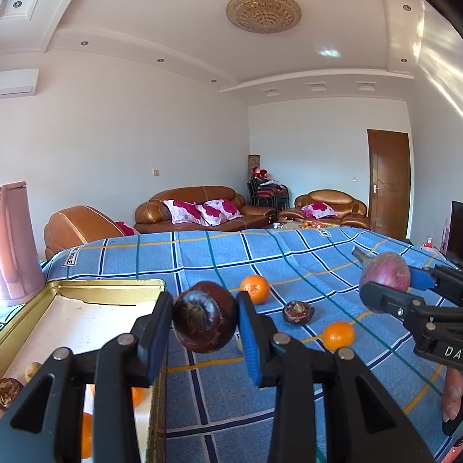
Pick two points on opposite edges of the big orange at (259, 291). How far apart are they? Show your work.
Physical size ≈ 4.6 cm
Endpoints: (246, 277), (267, 299)
Apparent size = √((267 - 246)² + (299 - 277)²) = 30 px
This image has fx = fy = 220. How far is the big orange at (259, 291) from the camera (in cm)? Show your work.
Depth = focal length · physical size / apparent size = 220 · 4.6 / 30 = 33.7 cm
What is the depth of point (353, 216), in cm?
292.8
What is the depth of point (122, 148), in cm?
245.6
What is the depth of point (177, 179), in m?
3.196
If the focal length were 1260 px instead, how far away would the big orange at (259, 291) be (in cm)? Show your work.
Depth = focal length · physical size / apparent size = 1260 · 4.6 / 30 = 193.2 cm
